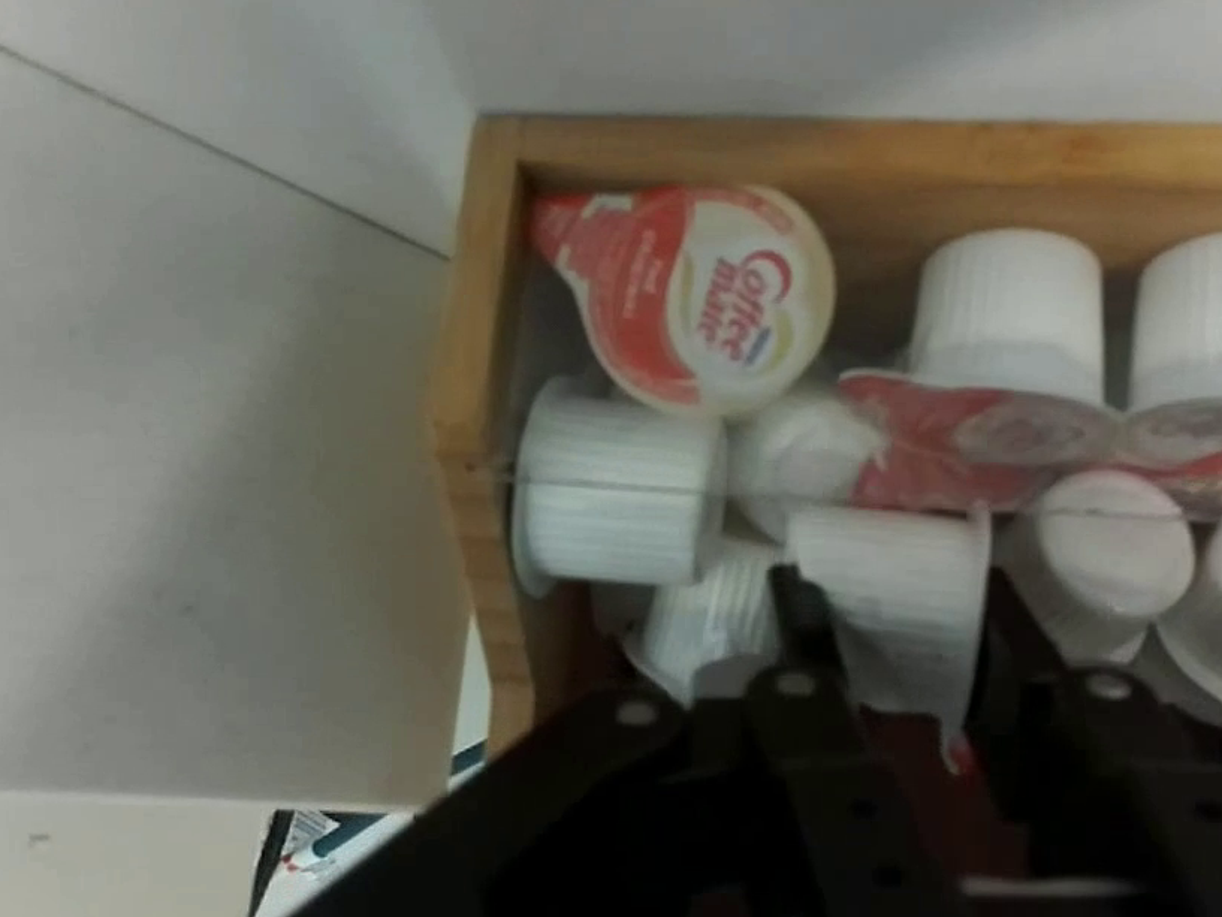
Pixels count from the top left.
the small white cup located at (x=622, y=464) broader than 1.5 cm
yes
What's the distance to the small white cup located at (x=622, y=464) from the camera position in centimetres? No need to be exact.
approx. 15 cm
